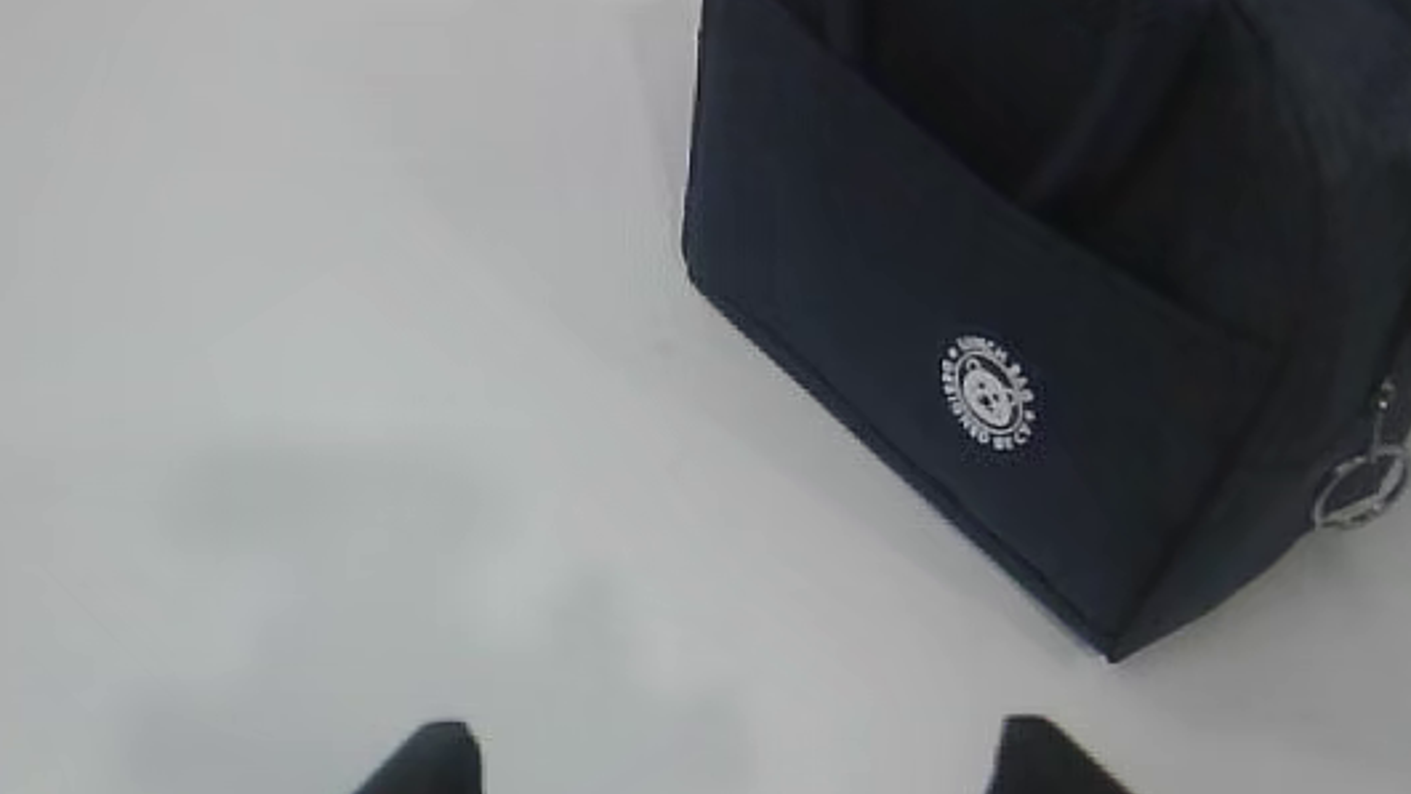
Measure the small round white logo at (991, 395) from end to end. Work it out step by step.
Physical size ≈ 3.4 cm
Endpoints: (952, 341), (1025, 443)
Size in pixels = √((1025 - 952)² + (443 - 341)²) = 125 px
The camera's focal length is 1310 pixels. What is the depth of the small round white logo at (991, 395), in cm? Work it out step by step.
Distance = focal length · physical size / size in pixels = 1310 · 3.4 / 125 = 35.6 cm
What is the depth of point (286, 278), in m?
0.49
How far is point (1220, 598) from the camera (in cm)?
36.7
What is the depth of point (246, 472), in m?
0.43
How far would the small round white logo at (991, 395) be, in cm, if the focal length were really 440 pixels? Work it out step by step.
Distance = focal length · physical size / size in pixels = 440 · 3.4 / 125 = 12.0 cm
